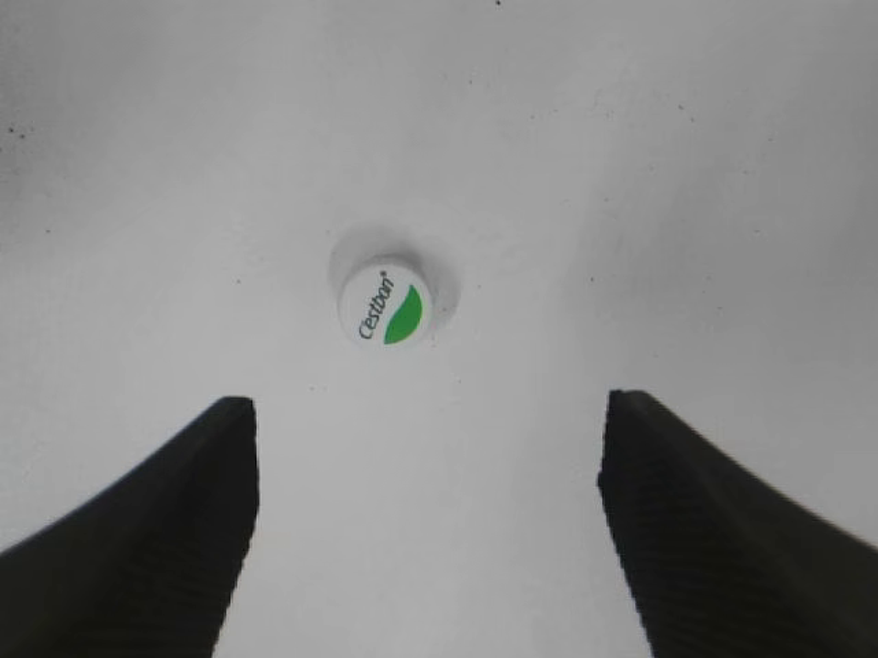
the white cap at (386, 305) measured width	1.1 inches
